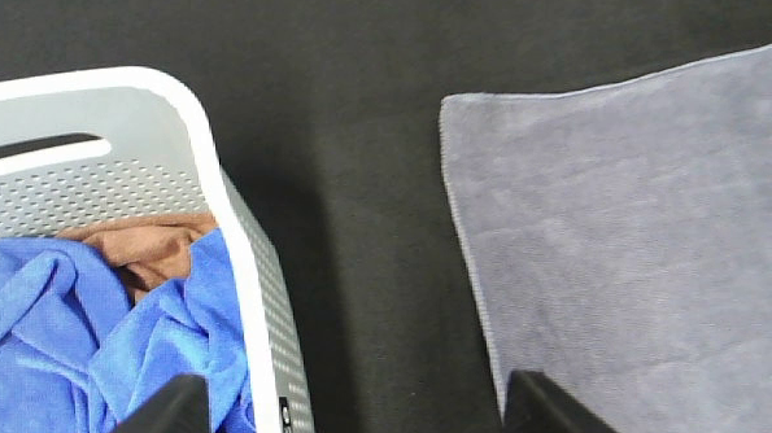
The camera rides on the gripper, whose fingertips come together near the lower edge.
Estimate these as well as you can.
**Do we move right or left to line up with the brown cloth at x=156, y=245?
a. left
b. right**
a

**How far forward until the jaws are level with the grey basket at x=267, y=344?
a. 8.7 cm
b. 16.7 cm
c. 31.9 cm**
b

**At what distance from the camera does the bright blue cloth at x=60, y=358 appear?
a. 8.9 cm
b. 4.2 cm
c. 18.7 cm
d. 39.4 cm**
d

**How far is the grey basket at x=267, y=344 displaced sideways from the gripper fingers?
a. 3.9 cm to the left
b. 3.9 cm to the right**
a

